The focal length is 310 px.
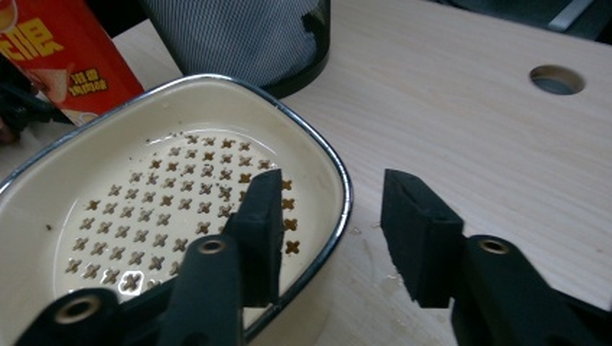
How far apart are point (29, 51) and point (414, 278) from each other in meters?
0.268

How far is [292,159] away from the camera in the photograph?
0.528 feet

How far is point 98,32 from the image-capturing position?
0.233 metres

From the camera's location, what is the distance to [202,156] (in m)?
0.176

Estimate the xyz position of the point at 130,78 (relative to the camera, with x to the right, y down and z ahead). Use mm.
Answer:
(-149, -82, 266)

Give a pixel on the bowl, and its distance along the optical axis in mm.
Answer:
[145,216], 158 mm

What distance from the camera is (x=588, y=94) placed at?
0.306 meters

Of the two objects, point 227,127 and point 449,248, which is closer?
point 449,248

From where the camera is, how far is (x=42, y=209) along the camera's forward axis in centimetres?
14.9

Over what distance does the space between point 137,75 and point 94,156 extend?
29.4cm

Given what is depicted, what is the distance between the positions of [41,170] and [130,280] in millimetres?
75

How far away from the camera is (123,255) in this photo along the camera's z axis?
14.1 cm

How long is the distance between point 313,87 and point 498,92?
19.3 cm

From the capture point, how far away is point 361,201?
0.264 meters

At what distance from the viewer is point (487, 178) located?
26.4 cm

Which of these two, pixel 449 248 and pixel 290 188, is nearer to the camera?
pixel 449 248

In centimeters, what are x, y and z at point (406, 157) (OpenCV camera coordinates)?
(9.3, -1.5, 28.5)
